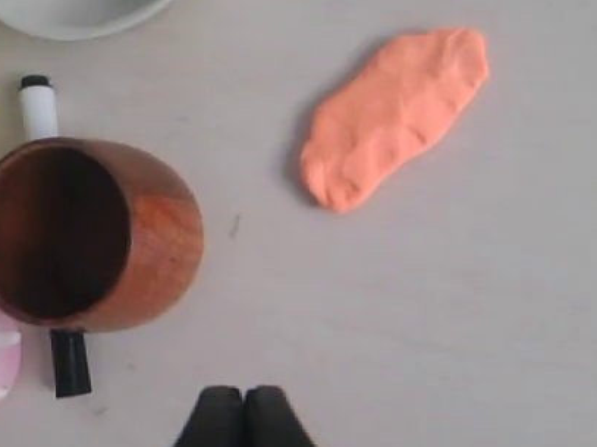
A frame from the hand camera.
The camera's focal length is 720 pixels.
For a 3 cm opening, is the clay @ (x=407, y=98) narrow enough? -> no
What's the biggest dimension of the clay @ (x=407, y=98)? -> Best guess, 8.8 cm.
Depth to the clay @ (x=407, y=98), please. -> I'd estimate 28.6 cm.
